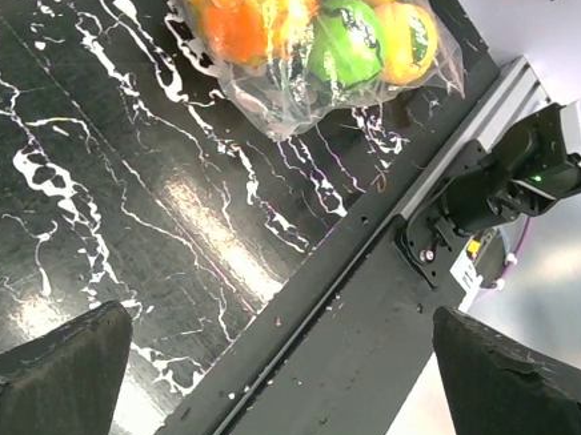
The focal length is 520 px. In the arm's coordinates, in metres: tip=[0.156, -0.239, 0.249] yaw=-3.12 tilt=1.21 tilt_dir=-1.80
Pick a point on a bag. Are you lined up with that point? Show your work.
Bag: at (313, 20)
Going straight down, the gripper lands at: (91, 352)
Offset right in the picture ≈ 0.119 m
Offset up in the picture ≈ 0.254 m
Picture right, in the arm's axes = (cos(yaw), sin(yaw)) = (cos(-3.12), sin(-3.12)) = (-1.000, -0.022)
Picture up, in the arm's axes = (-sin(yaw), cos(yaw)) = (0.022, -1.000)
Move = offset right × picture right + offset up × picture up = 0.119 × (-1.000, -0.022) + 0.254 × (0.022, -1.000) = (-0.113, -0.257) m
Target = tip + move = (0.156, -0.239) + (-0.113, -0.257) = (0.043, -0.496) m
Length of the move = √((-0.113)² + (-0.257)²) = 0.281 m
Lined up (within 0.02 m)? 0.281 ≥ 0.02, so no
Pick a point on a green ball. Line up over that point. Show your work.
Green ball: at (347, 53)
Going straight down, the gripper lands at: (91, 352)
Offset right in the picture ≈ 0.154 m
Offset up in the picture ≈ 0.240 m
Picture right, in the arm's axes = (cos(yaw), sin(yaw)) = (cos(-3.12), sin(-3.12)) = (-1.000, -0.022)
Picture up, in the arm's axes = (-sin(yaw), cos(yaw)) = (0.022, -1.000)
Move = offset right × picture right + offset up × picture up = 0.154 × (-1.000, -0.022) + 0.240 × (0.022, -1.000) = (-0.149, -0.243) m
Target = tip + move = (0.156, -0.239) + (-0.149, -0.243) = (0.007, -0.482) m
Length of the move = √((-0.149)² + (-0.243)²) = 0.285 m
Lined up before moving (within 0.02 m)? 0.285 ≥ 0.02, so no
